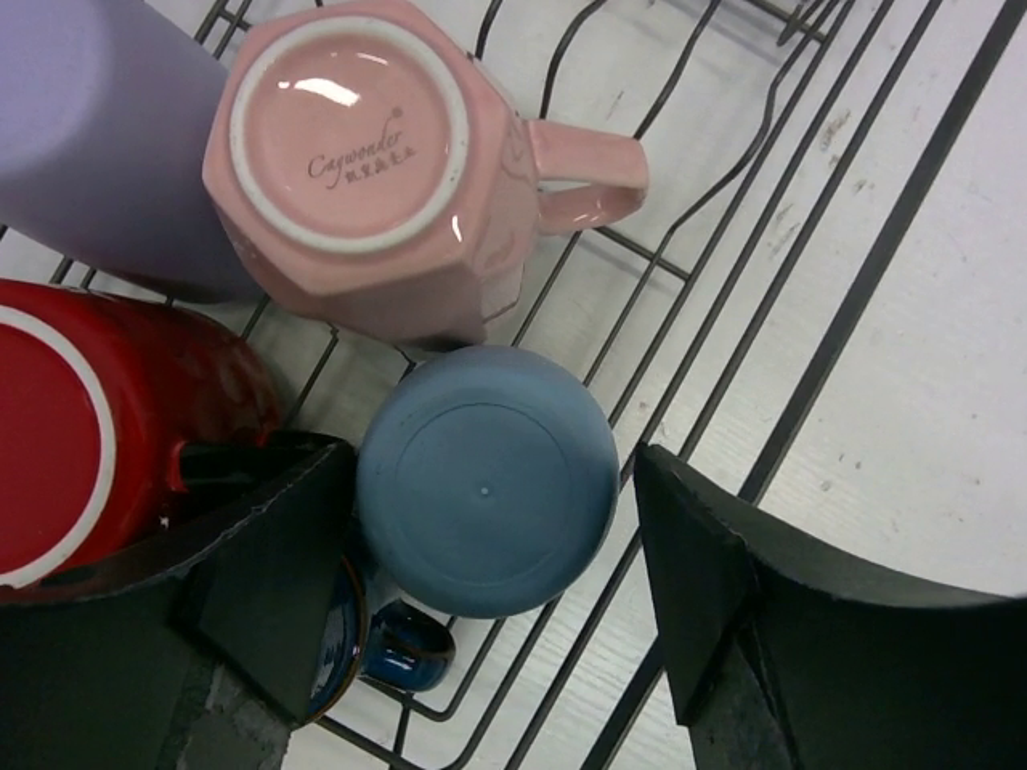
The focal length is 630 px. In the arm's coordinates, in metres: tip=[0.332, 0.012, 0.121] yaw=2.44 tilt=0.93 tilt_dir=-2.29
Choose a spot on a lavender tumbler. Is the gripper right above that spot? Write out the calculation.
Lavender tumbler: pixel (108, 89)
Spot straight below the gripper: (489, 493)
Offset right in the image ~ -0.079 m
Offset up in the image ~ 0.086 m
Image right, in the arm's axes = (cos(yaw), sin(yaw)) = (cos(2.44), sin(2.44)) = (-0.764, 0.645)
Image up, in the arm's axes = (-sin(yaw), cos(yaw)) = (-0.645, -0.764)
Move = offset right * image right + offset up * image up = -0.079 * (-0.764, 0.645) + 0.086 * (-0.645, -0.764) = (0.005, -0.117) m
Goal = tip + move = (0.332, 0.012) + (0.005, -0.117) = (0.337, -0.105) m
Distance to move = sqrt(0.005**2 + (-0.117)**2) = 0.117 m
Lined up (within 0.02 m)? 0.117 >= 0.02, so no
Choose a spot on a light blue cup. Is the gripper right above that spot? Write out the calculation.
Light blue cup: pixel (487, 469)
Spot straight below the gripper: (489, 493)
Offset right in the image ~ 0.000 m
Offset up in the image ~ 0.006 m
Image right, in the arm's axes = (cos(yaw), sin(yaw)) = (cos(2.44), sin(2.44)) = (-0.764, 0.645)
Image up, in the arm's axes = (-sin(yaw), cos(yaw)) = (-0.645, -0.764)
Move = offset right * image right + offset up * image up = 0.000 * (-0.764, 0.645) + 0.006 * (-0.645, -0.764) = (-0.004, -0.005) m
Goal = tip + move = (0.332, 0.012) + (-0.004, -0.005) = (0.328, 0.007) m
Distance to move = sqrt((-0.004)**2 + (-0.005)**2) = 0.006 m
Lined up (within 0.02 m)? 0.006 < 0.02, so yes
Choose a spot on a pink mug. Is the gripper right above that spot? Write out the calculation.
Pink mug: pixel (373, 172)
Spot straight below the gripper: (489, 493)
Offset right in the image ~ -0.022 m
Offset up in the image ~ 0.065 m
Image right, in the arm's axes = (cos(yaw), sin(yaw)) = (cos(2.44), sin(2.44)) = (-0.764, 0.645)
Image up, in the arm's axes = (-sin(yaw), cos(yaw)) = (-0.645, -0.764)
Move = offset right * image right + offset up * image up = -0.022 * (-0.764, 0.645) + 0.065 * (-0.645, -0.764) = (-0.025, -0.064) m
Goal = tip + move = (0.332, 0.012) + (-0.025, -0.064) = (0.307, -0.052) m
Distance to move = sqrt((-0.025)**2 + (-0.064)**2) = 0.069 m
Lined up (within 0.02 m)? 0.069 >= 0.02, so no
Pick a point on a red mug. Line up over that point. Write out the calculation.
Red mug: pixel (116, 384)
Spot straight below the gripper: (489, 493)
Offset right in the image ~ -0.089 m
Offset up in the image ~ 0.026 m
Image right, in the arm's axes = (cos(yaw), sin(yaw)) = (cos(2.44), sin(2.44)) = (-0.764, 0.645)
Image up, in the arm's axes = (-sin(yaw), cos(yaw)) = (-0.645, -0.764)
Move = offset right * image right + offset up * image up = -0.089 * (-0.764, 0.645) + 0.026 * (-0.645, -0.764) = (0.051, -0.077) m
Goal = tip + move = (0.332, 0.012) + (0.051, -0.077) = (0.383, -0.065) m
Distance to move = sqrt(0.051**2 + (-0.077)**2) = 0.092 m
Already lined up (within 0.02 m)? 0.092 >= 0.02, so no
